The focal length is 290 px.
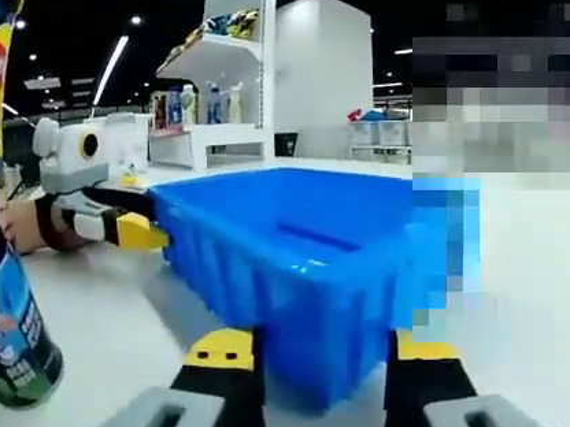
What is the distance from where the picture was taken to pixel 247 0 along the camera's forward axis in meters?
1.168

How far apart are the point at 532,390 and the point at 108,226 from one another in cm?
29.5

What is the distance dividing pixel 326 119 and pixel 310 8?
1.346m

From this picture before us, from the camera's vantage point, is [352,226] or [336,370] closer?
[336,370]

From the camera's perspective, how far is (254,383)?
7.4cm

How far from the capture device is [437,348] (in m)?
0.077

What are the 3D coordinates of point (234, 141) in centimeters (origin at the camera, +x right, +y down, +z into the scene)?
(-21.1, -29.2, 115.5)

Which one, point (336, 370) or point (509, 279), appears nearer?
point (336, 370)

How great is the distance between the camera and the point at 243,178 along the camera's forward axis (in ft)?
0.987

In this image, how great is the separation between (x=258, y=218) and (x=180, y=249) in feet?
0.413

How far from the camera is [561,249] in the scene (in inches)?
7.86

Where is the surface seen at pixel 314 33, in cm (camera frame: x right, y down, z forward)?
(26.1, -193.6, 266.7)

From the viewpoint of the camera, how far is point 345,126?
2746 mm

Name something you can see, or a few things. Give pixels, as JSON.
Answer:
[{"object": "blue box", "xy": [300, 251]}]

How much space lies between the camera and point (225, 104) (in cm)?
133.6

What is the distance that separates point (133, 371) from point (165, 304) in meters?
0.072

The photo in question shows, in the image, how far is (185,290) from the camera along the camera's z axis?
0.217 meters

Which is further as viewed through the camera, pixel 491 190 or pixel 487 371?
pixel 491 190
